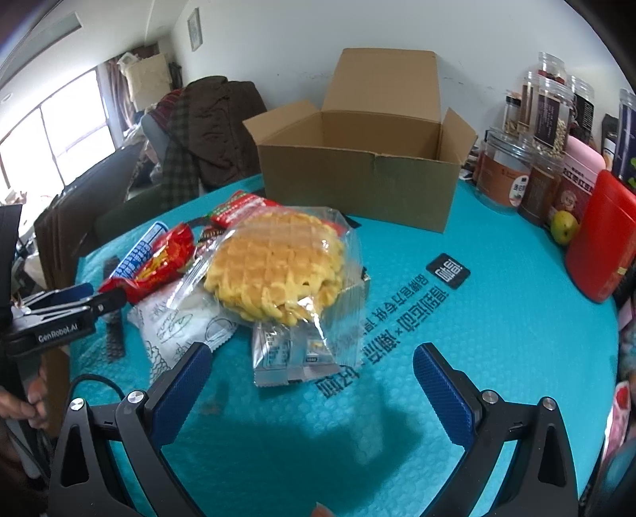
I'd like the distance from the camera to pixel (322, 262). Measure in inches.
About 5.3 inches from the camera.
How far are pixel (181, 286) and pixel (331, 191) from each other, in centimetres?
That's roughly 19.0 centimetres.
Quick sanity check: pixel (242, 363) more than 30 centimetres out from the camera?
no
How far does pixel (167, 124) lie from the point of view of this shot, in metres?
Its depth is about 0.581 metres.
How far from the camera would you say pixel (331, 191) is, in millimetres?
Around 267 millimetres.
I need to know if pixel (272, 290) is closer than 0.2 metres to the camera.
yes
